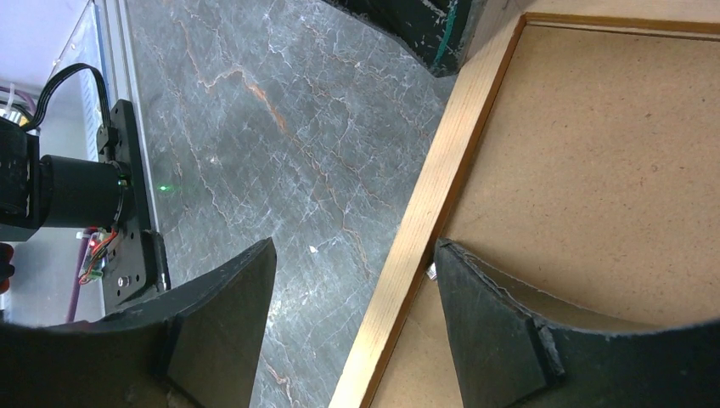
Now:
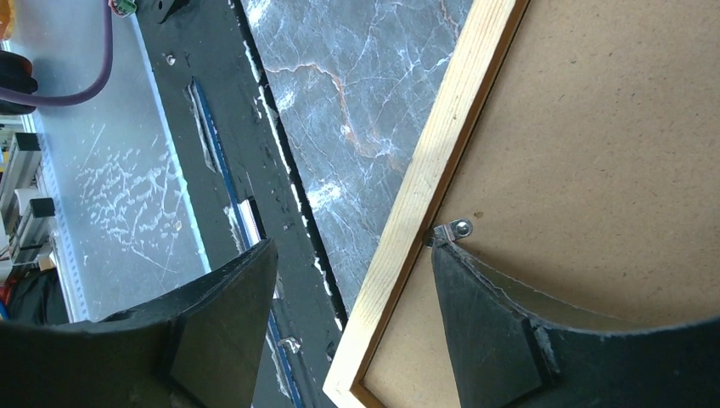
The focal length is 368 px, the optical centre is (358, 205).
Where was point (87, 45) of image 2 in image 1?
[61, 269]
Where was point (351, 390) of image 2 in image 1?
out of view
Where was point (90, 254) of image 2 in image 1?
out of view
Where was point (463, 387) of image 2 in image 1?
on the gripper
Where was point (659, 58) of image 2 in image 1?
out of view
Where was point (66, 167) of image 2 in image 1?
hidden
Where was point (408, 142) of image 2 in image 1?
out of view
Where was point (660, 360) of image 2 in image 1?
on the gripper
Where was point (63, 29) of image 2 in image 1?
[45, 242]
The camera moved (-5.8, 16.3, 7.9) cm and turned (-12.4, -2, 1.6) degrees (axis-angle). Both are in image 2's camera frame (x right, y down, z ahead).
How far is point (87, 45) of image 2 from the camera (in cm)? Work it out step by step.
Match in image 1: (61, 269)
Lens distortion: small
With the camera's turn undone = (61, 269) rotated by (12.4, 2, -1.6) degrees = (87, 196)
Parallax in y = 196 - 45 = 151 px
Pixels from centre = 196 - 205 = -9 px
Depth = (focal length * move down - pixels from centre * move ahead) / parallax = (368 * 16.3 - (-9) * 7.9) / 151 = (5998.4 - (-71.1)) / 151 = 6069.5 / 151 = 40.2 cm
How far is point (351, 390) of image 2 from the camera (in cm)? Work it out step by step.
Match in image 1: out of view, so can't triangulate
Estimated depth ~ 18.6 cm
